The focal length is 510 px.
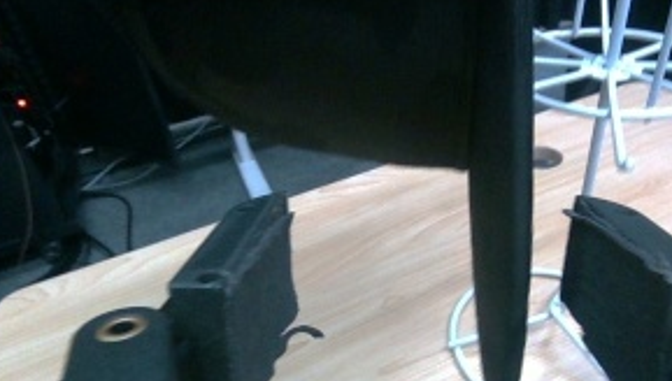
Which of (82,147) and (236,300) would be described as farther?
(82,147)

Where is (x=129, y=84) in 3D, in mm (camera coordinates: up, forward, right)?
(331, 1675, -646)

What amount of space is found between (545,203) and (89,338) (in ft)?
1.538

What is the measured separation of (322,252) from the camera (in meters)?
0.461

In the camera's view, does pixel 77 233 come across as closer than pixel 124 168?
Yes

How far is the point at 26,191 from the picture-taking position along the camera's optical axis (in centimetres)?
132.6

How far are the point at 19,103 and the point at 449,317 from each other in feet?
5.210

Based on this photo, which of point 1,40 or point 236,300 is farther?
point 1,40

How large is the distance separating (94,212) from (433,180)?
57.55 inches

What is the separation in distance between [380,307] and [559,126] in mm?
352

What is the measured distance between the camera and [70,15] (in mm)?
1584

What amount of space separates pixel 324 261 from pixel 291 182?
4.040ft

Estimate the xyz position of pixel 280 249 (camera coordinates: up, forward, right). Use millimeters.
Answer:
(-11, 94, -10)

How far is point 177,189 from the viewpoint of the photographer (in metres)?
1.749

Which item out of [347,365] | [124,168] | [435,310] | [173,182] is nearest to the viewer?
[347,365]

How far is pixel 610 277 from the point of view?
83mm

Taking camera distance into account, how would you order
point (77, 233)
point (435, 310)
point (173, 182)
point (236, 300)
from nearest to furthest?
1. point (236, 300)
2. point (435, 310)
3. point (77, 233)
4. point (173, 182)

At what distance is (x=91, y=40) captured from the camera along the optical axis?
1.618 metres

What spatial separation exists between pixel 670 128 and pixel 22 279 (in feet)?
4.947

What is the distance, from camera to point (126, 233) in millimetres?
1574

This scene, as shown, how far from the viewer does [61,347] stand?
16.32 inches

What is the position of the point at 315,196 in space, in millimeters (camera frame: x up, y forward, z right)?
(-7, 539, -21)

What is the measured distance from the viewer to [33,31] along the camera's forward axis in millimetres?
1669
